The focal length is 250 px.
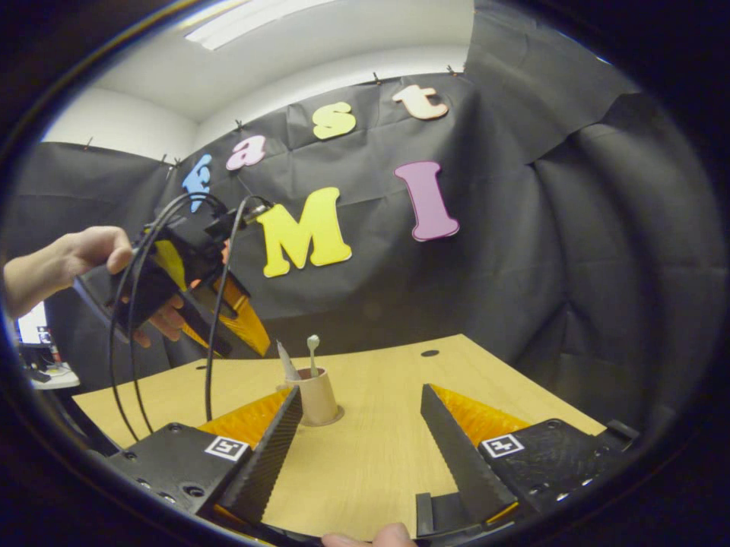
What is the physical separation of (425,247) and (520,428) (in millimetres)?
683

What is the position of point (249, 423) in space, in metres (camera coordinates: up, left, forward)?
(-0.082, 0.056, 0.086)

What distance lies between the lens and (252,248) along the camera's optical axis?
85.7 cm

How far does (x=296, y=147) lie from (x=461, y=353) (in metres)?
1.088

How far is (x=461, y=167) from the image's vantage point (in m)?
0.710

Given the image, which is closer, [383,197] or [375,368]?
[375,368]

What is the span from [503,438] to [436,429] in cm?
5.2

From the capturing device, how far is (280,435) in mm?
89

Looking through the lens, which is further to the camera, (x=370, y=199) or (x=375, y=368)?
(x=370, y=199)

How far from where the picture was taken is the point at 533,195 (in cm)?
63.3

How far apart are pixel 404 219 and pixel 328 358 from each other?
55.7 cm

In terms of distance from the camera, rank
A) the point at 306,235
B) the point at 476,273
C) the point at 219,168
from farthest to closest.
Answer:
the point at 219,168
the point at 306,235
the point at 476,273

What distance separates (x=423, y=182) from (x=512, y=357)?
701mm

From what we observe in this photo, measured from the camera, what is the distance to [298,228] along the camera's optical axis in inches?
32.79

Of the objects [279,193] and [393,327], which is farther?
[279,193]

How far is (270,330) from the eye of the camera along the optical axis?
2.675ft

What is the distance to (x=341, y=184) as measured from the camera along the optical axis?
82.5 centimetres

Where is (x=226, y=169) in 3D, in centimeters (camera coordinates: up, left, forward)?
(61.7, 70.9, 100.3)

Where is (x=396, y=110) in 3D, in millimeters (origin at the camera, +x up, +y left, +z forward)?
(803, -139, 821)

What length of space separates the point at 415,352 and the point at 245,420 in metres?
0.611

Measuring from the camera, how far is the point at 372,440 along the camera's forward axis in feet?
0.856

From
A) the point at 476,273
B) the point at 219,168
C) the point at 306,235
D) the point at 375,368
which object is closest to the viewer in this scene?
the point at 375,368

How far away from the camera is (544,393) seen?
251 mm
